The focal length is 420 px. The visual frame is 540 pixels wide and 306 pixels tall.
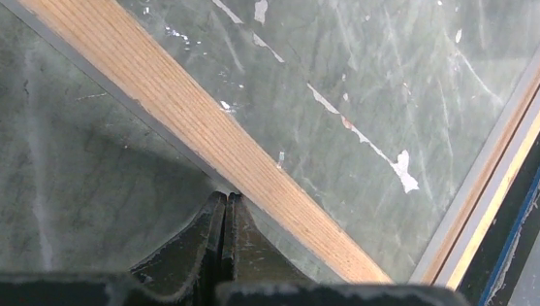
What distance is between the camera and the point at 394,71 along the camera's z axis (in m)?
0.211

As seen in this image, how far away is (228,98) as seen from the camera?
151 mm

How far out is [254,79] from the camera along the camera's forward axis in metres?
0.157

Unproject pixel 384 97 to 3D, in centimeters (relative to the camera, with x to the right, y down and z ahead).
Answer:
(5.6, -2.7, 21.0)

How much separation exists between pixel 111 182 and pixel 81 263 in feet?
0.091

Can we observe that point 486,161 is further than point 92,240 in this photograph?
Yes

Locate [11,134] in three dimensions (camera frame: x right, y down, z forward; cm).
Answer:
(-7.0, -0.5, 10.8)

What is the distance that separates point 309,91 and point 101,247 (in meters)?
0.101

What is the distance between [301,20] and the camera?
165mm

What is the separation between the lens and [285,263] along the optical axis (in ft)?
0.283

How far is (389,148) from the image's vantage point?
0.223 meters

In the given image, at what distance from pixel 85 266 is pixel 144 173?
35 mm

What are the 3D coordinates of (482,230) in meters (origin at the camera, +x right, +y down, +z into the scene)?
(0.147, 0.054, 0.299)

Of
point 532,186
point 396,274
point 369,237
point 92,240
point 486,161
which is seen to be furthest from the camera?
point 532,186

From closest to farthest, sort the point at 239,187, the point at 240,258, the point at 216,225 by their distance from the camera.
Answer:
the point at 240,258
the point at 216,225
the point at 239,187

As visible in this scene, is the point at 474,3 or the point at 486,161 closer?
the point at 474,3

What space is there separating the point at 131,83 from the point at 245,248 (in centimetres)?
6.4

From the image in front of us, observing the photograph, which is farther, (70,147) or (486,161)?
(486,161)

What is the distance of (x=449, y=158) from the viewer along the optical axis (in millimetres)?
268

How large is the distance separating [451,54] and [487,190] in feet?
0.360

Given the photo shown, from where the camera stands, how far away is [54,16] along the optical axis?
10.6 centimetres

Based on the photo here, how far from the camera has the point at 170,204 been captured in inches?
5.68

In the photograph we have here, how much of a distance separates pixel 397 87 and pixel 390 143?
2.9 centimetres
